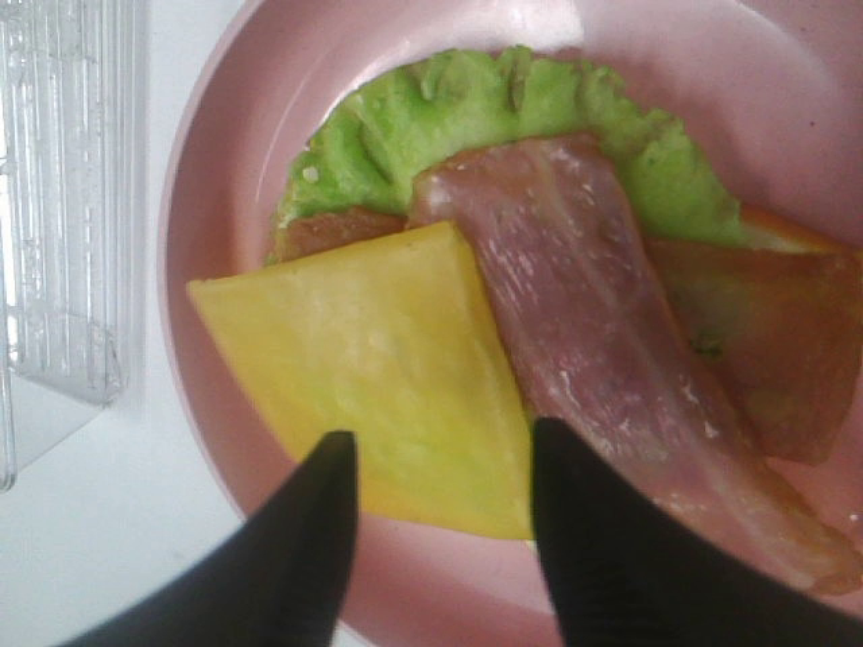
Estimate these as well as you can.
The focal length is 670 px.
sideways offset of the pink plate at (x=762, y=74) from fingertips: 0.07 m right.
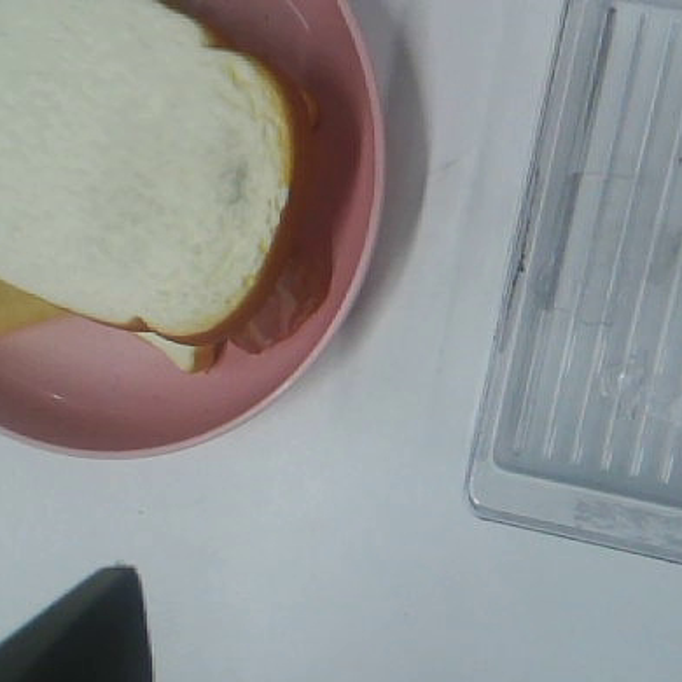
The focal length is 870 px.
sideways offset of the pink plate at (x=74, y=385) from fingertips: 0.13 m left.
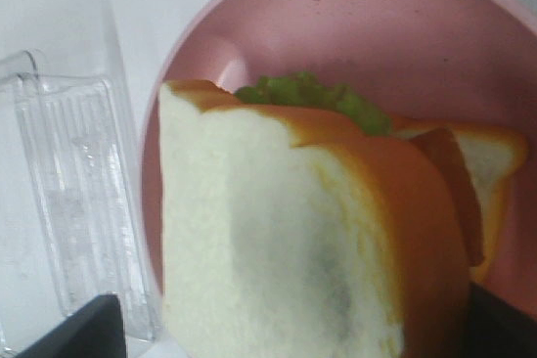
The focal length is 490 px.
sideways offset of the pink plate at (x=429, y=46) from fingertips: 0.05 m right.
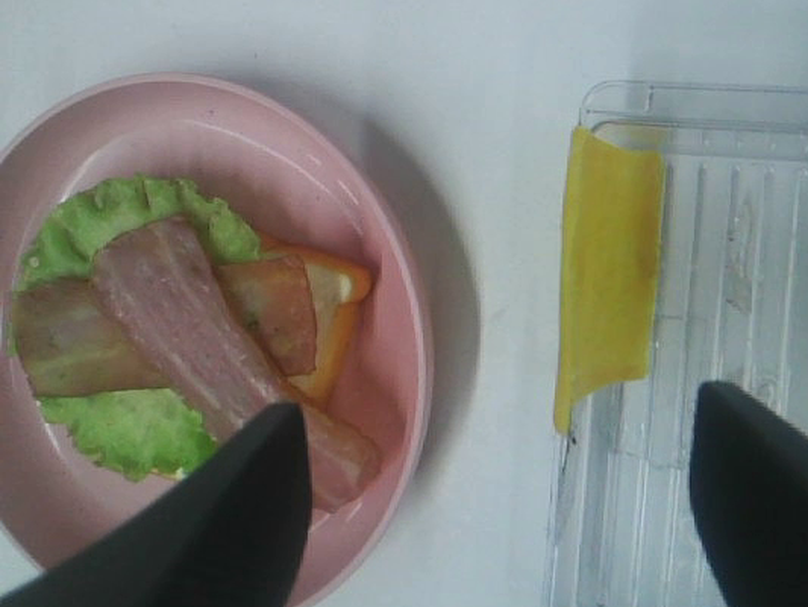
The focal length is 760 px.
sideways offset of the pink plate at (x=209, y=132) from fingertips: 0.10 m left.
